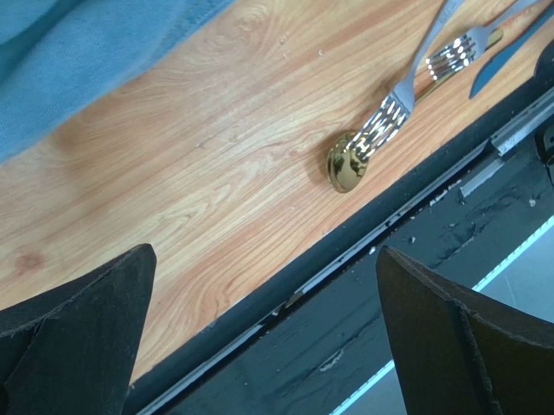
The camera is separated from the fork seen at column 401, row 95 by 0.302 m.
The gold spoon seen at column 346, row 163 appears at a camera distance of 0.292 m.
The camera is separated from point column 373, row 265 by 0.356 m.
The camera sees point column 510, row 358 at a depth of 0.068 m.
